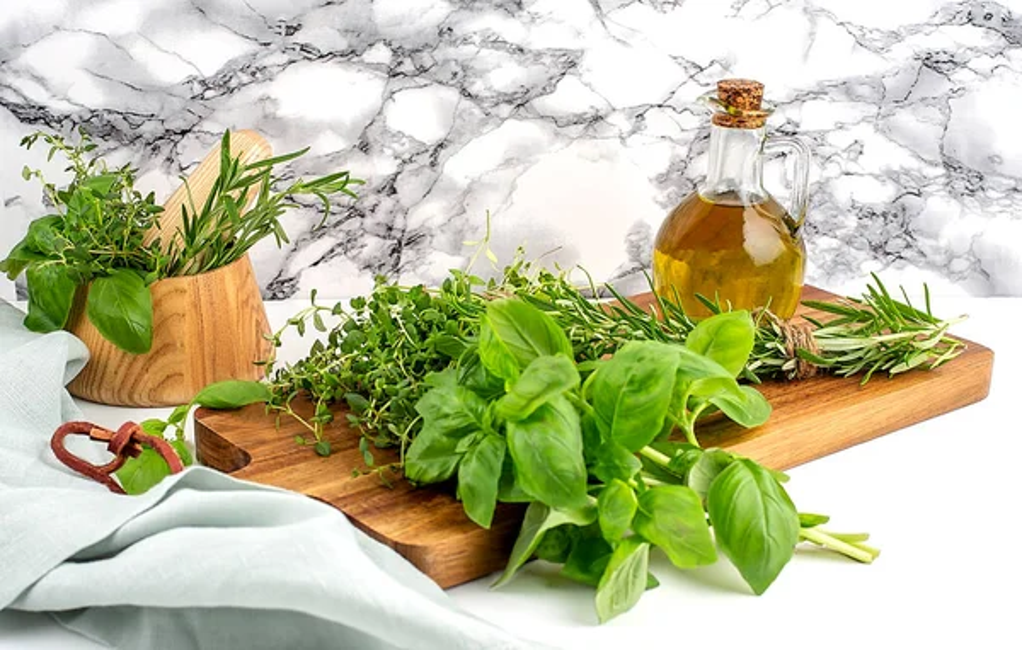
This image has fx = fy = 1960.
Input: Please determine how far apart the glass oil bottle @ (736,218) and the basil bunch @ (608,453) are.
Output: ~27.2cm
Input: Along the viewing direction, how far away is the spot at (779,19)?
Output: ~129.2cm
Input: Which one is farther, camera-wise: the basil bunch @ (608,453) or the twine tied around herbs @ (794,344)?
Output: The twine tied around herbs
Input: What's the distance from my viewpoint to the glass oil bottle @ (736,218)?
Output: ~113.2cm
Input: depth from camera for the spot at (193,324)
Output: ~108.3cm
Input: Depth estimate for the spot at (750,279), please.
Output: ~113.1cm
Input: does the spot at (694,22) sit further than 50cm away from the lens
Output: Yes
